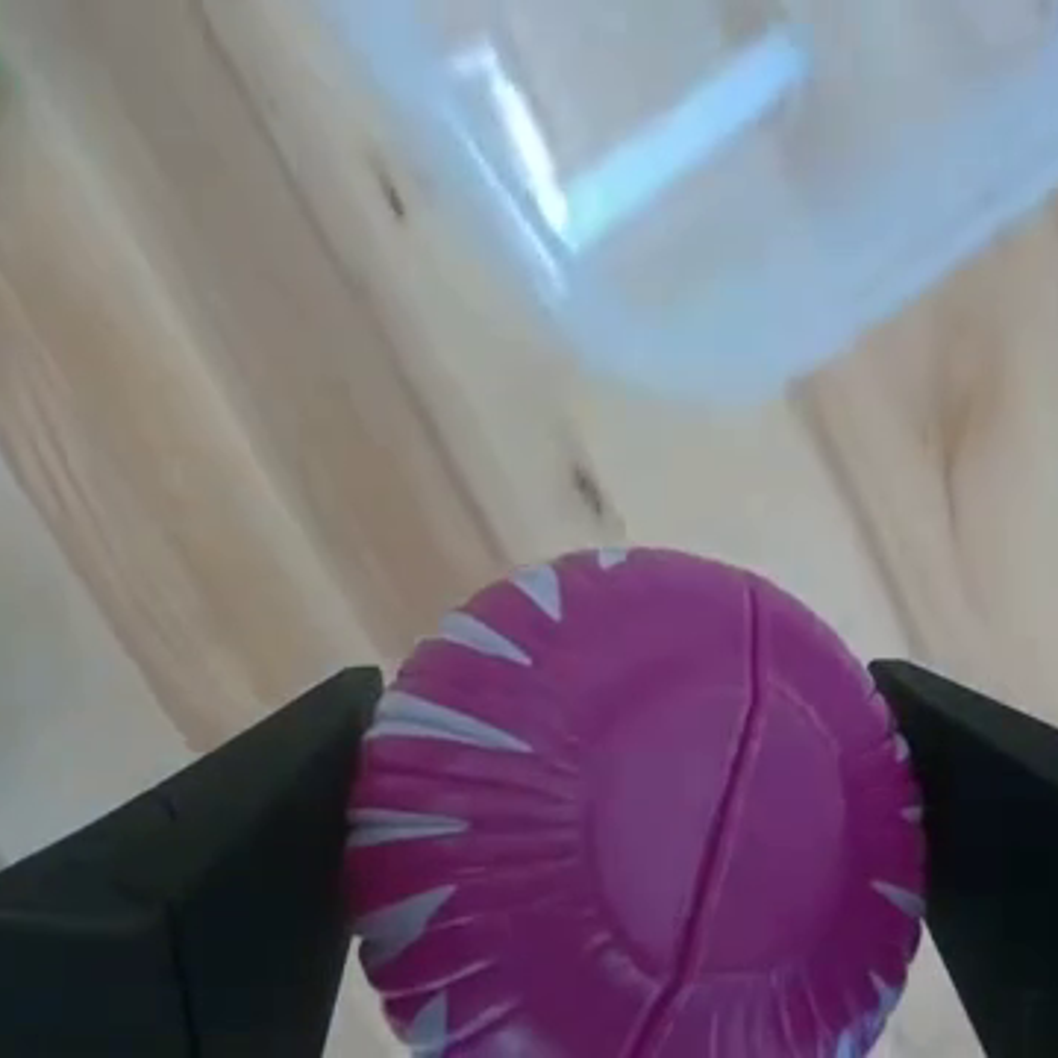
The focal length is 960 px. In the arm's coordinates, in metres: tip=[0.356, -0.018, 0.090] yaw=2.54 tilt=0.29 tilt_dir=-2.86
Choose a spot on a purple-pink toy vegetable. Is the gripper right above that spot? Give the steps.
Purple-pink toy vegetable: at (627, 792)
Going straight down, the gripper lands at: (628, 696)
Error right in the picture ≈ -0.010 m
Error up in the picture ≈ 0.002 m
Picture right, in the arm's axes = (cos(yaw), sin(yaw)) = (cos(2.54), sin(2.54)) = (-0.824, 0.566)
Picture up, in the arm's axes = (-sin(yaw), cos(yaw)) = (-0.566, -0.824)
Move = error right · picture right + error up · picture up = -0.010 · (-0.824, 0.566) + 0.002 · (-0.566, -0.824) = (0.007, -0.007) m
New position = tip + move = (0.356, -0.018) + (0.007, -0.007) = (0.363, -0.025) m
Distance to move = √(0.007² + (-0.007)²) = 0.010 m
Lined up (within 0.02 m)? 0.010 < 0.02, so yes
